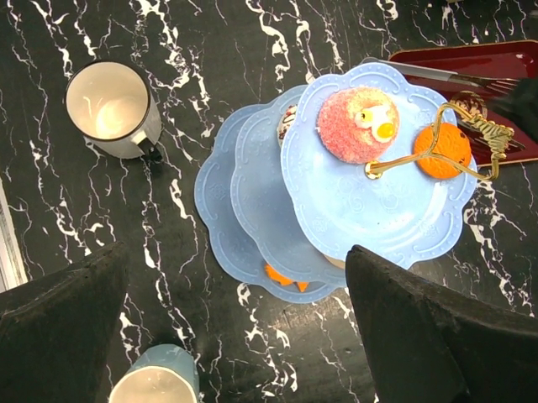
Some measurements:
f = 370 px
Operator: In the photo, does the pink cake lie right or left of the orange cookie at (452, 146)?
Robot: Left
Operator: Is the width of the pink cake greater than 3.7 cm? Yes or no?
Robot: Yes
